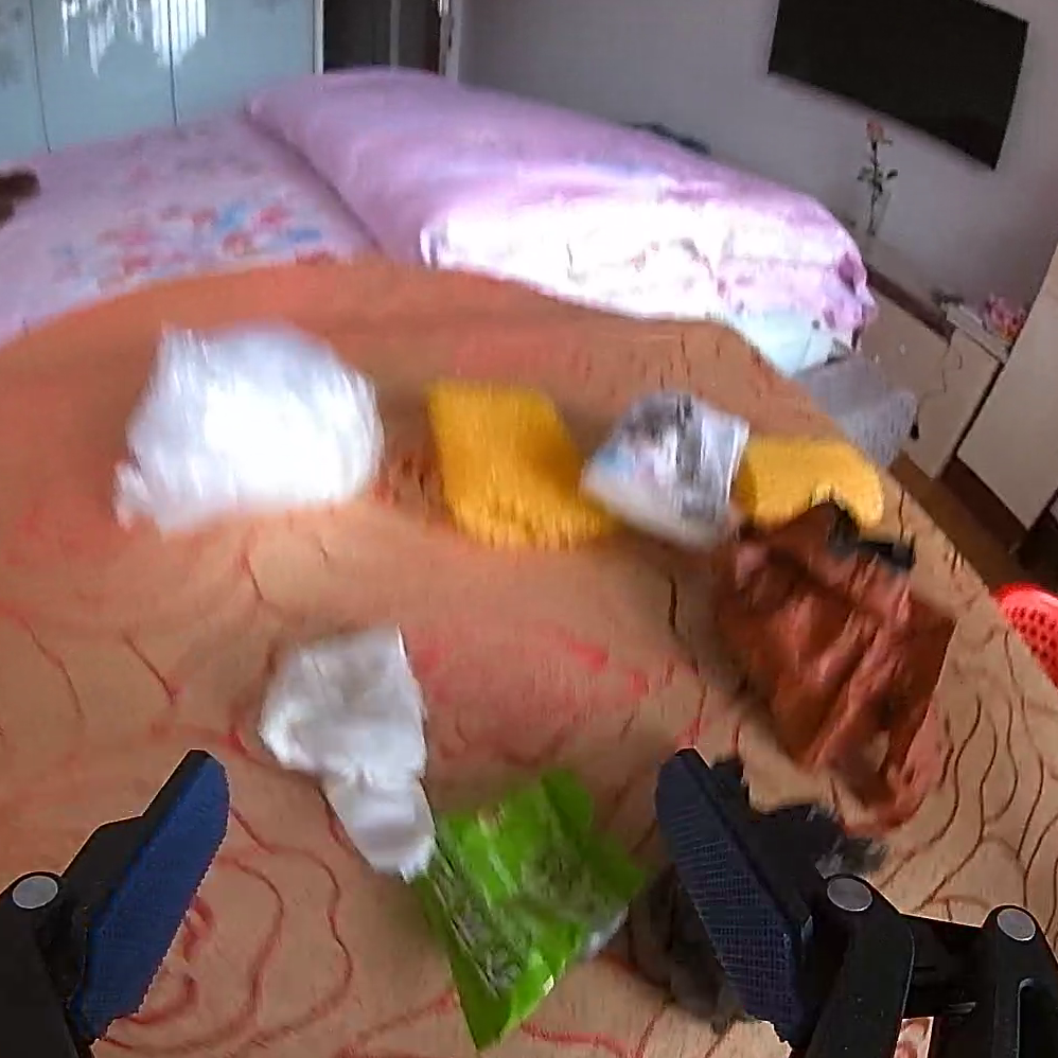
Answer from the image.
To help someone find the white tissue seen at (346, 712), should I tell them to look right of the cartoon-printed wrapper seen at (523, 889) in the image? No
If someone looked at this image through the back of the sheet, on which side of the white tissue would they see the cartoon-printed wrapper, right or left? Left
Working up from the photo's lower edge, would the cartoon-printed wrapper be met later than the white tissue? No
